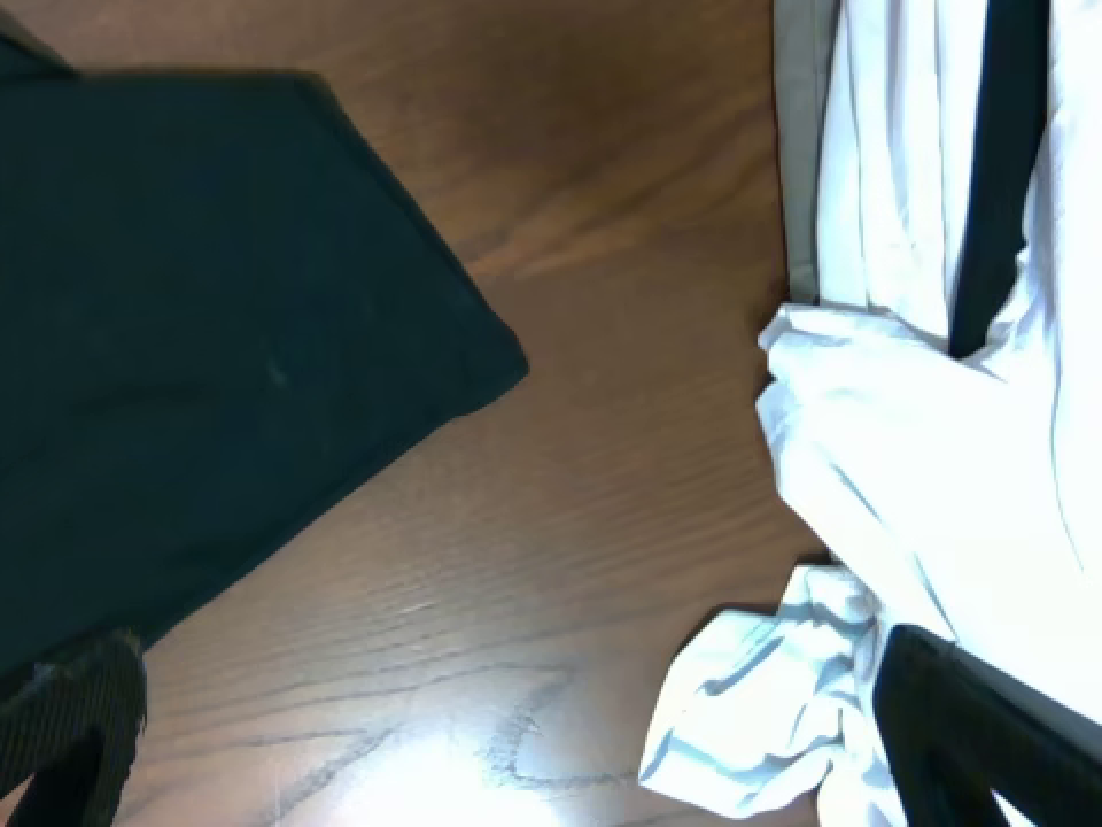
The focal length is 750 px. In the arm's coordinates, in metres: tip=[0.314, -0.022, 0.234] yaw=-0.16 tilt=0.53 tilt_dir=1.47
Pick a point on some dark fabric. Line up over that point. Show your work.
Dark fabric: at (138, 320)
Where the gripper would land: (528, 540)
Gap right in the image ≈ -0.185 m
Gap up in the image ≈ 0.101 m
Image right, in the arm's axes = (cos(yaw), sin(yaw)) = (cos(-0.16), sin(-0.16)) = (0.987, -0.159)
Image up, in the arm's axes = (-sin(yaw), cos(yaw)) = (0.159, 0.987)
Move = gap right × image right + gap up × image up = -0.185 × (0.987, -0.159) + 0.101 × (0.159, 0.987) = (-0.167, 0.129) m
New position = tip + move = (0.314, -0.022) + (-0.167, 0.129) = (0.147, 0.107) m
Distance to move = √((-0.167)² + 0.129²) = 0.211 m
Lined up to begin with (within 0.02 m)? 0.211 ≥ 0.02, so no
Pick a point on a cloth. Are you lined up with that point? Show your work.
Cloth: at (1015, 483)
Where the gripper would land: (528, 540)
Gap right in the image ≈ 0.189 m
Gap up in the image ≈ 0.027 m
Image right, in the arm's axes = (cos(yaw), sin(yaw)) = (cos(-0.16), sin(-0.16)) = (0.987, -0.159)
Image up, in the arm's axes = (-sin(yaw), cos(yaw)) = (0.159, 0.987)
Move = gap right × image right + gap up × image up = 0.189 × (0.987, -0.159) + 0.027 × (0.159, 0.987) = (0.191, -0.003) m
New position = tip + move = (0.314, -0.022) + (0.191, -0.003) = (0.505, -0.025) m
Distance to move = √(0.191² + (-0.003)²) = 0.191 m
Lined up (within 0.02 m)? 0.191 ≥ 0.02, so no
